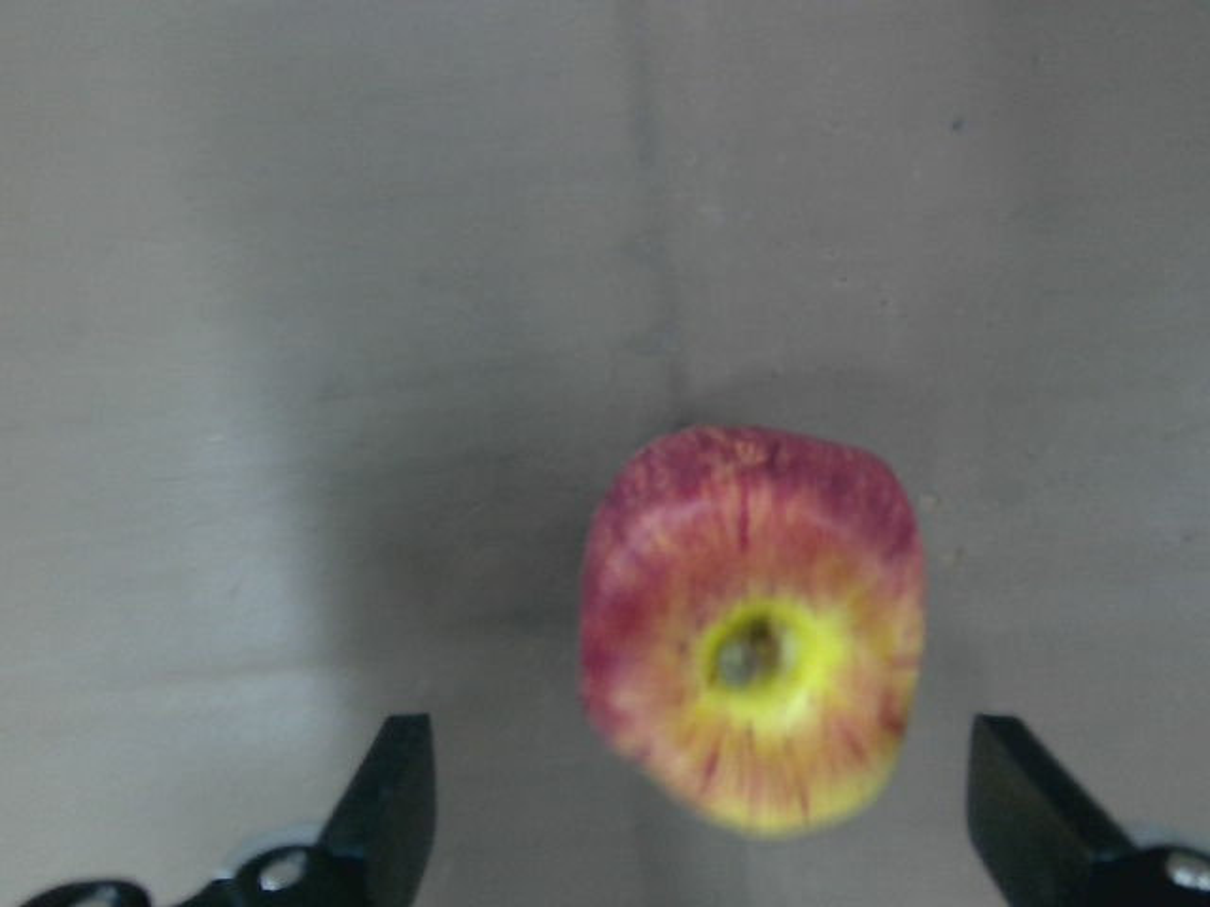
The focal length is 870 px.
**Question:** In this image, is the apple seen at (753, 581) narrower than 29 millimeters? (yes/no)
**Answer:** no

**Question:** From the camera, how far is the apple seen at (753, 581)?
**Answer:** Looks like 175 millimeters.

